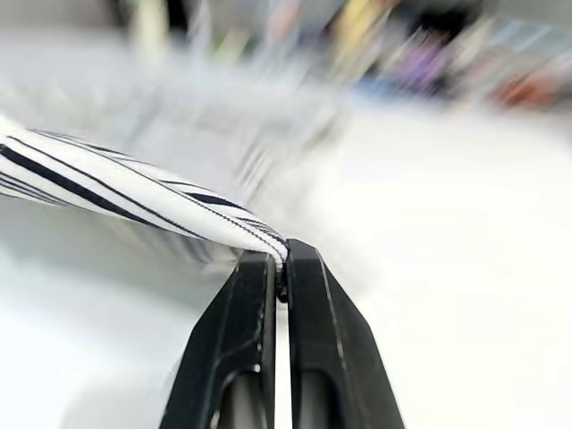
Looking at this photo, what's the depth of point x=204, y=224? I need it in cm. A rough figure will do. about 9 cm
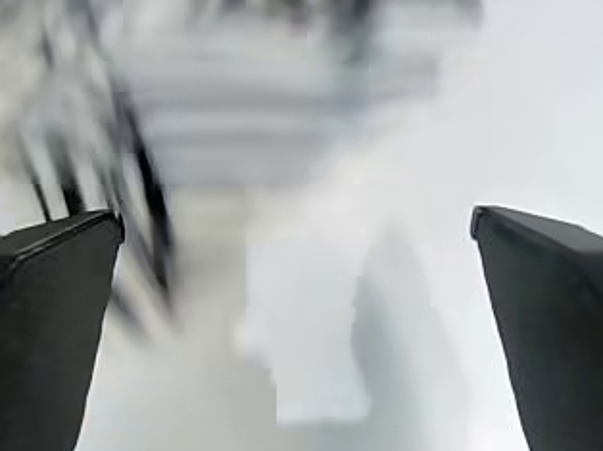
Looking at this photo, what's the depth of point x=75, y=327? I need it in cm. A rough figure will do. about 9 cm
